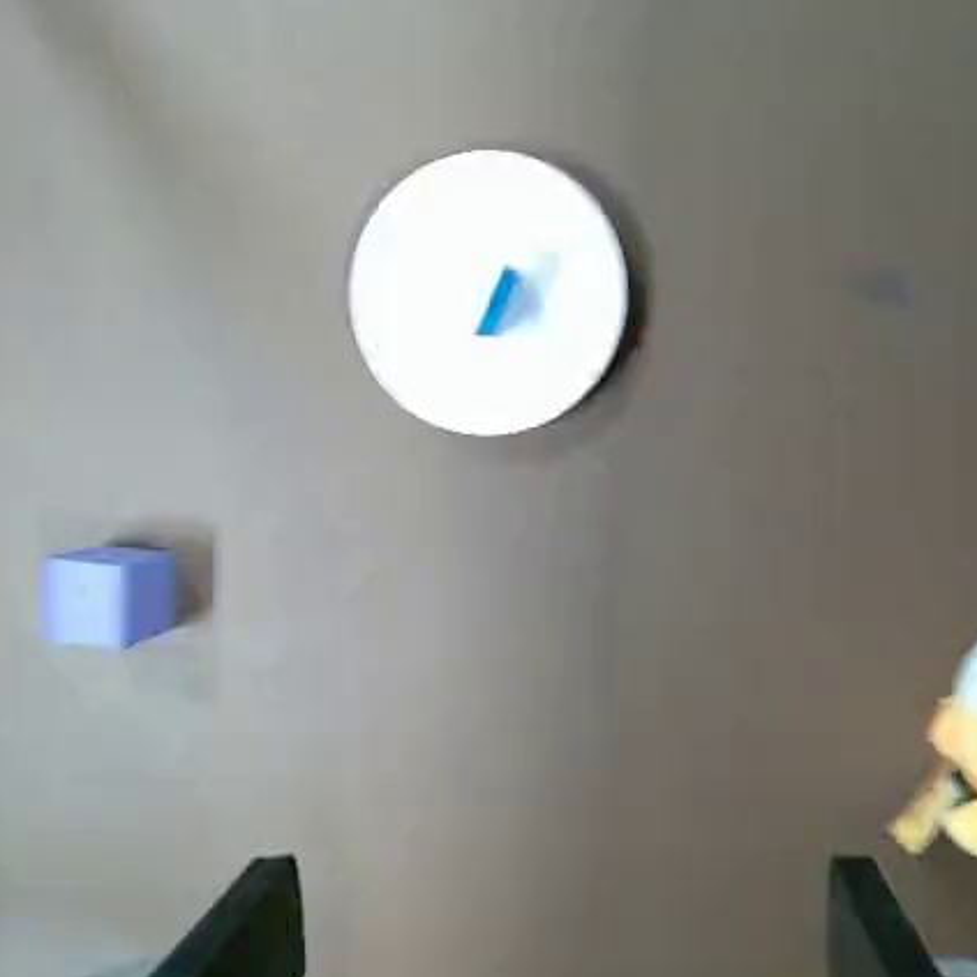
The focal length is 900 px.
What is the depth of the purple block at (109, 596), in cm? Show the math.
True span ≈ 7.0 cm
Edge pixels: (109, 548), (109, 647)
Span in pixels = 647 − 548 = 99 px
Depth = focal length × true span / span in pixels = 900 × 7.0 / 99 = 63.6 cm
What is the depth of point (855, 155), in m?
0.577
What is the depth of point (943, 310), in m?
0.584
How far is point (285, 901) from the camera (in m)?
0.134
